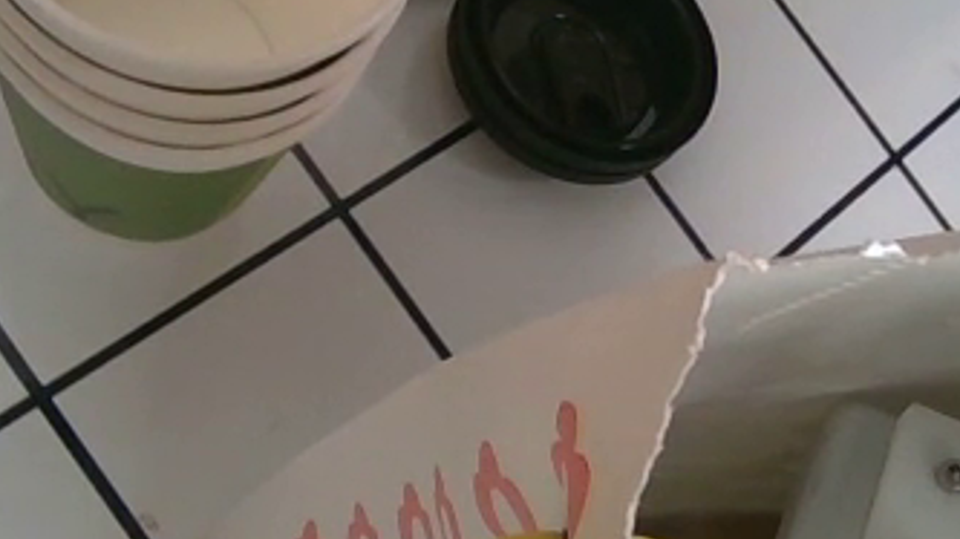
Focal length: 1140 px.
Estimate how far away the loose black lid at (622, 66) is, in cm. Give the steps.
Physical size ≈ 9.1 cm
Edge pixels: (454, 10), (714, 97)
Size in pixels = √((714 − 454)² + (97 − 10)²) = 274 px
Depth = focal length × physical size / size in pixels = 1140 × 9.1 / 274 = 37.9 cm
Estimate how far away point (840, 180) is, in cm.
43.6
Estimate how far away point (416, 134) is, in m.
0.372
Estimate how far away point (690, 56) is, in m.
0.386
